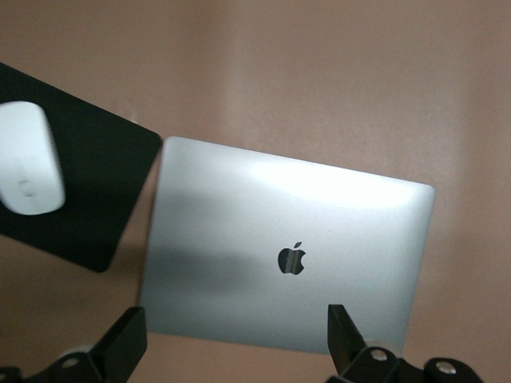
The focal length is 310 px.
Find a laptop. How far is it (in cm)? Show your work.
Pixel: (263, 239)
Edges: (150, 231), (417, 276)
Size in the image = √((417 − 150)² + (276 − 231)²) = 271 px
Real size ≈ 30.6 cm
Depth = focal length × real size ÷ size in the image = 310 × 30.6 ÷ 271 = 35.0 cm
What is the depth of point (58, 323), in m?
0.33
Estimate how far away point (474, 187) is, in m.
0.36
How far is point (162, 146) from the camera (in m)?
0.33
